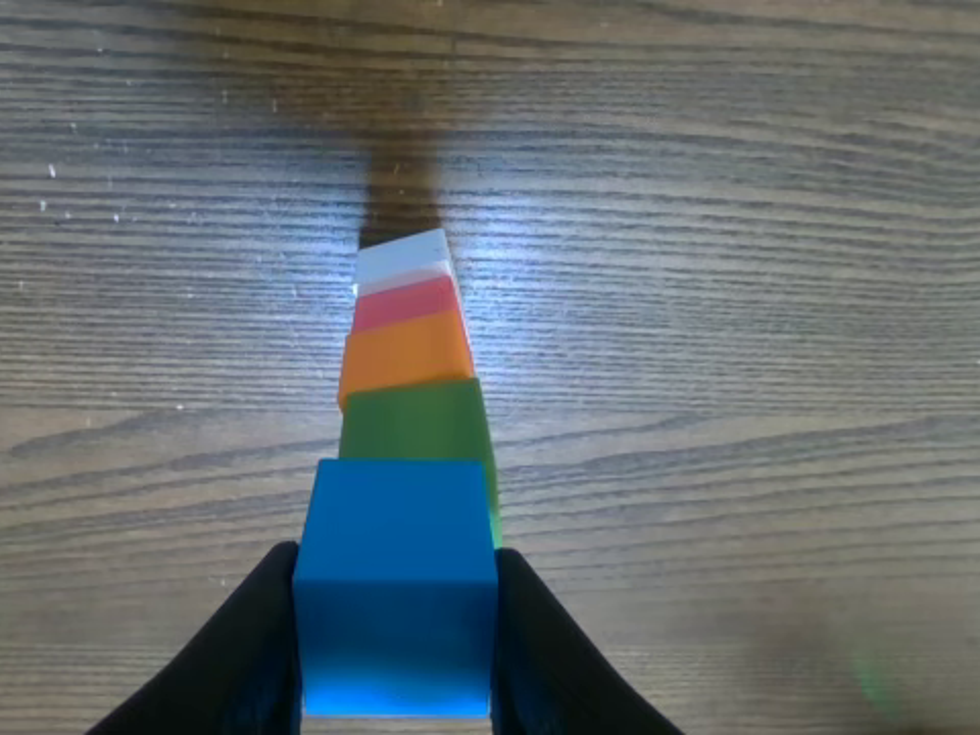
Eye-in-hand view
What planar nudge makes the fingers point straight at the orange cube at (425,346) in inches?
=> right 0.2, up 0.4
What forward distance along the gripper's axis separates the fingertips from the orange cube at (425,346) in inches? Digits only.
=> 2.3
